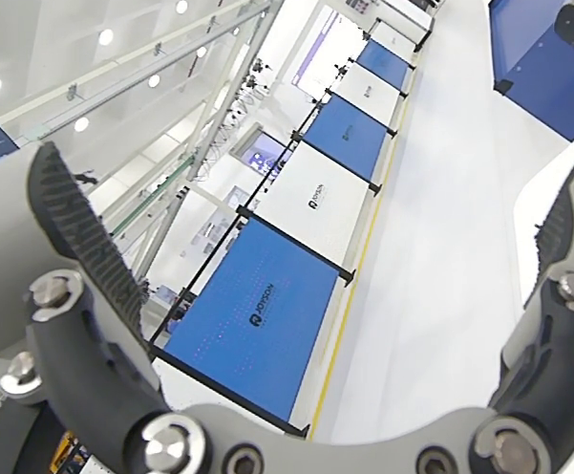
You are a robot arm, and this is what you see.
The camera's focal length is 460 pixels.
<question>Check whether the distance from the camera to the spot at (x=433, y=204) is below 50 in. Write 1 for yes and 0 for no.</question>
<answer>0</answer>
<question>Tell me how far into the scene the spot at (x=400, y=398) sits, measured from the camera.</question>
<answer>About 228.9 cm from the camera.</answer>
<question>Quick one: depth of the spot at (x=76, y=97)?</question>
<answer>The spot at (x=76, y=97) sits about 539.1 cm away.</answer>
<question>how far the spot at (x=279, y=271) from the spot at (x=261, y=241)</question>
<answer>Close to 29.9 cm.</answer>
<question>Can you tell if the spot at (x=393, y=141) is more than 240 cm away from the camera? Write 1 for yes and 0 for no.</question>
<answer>1</answer>
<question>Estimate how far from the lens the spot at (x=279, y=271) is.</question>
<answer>Approximately 379.5 cm.</answer>
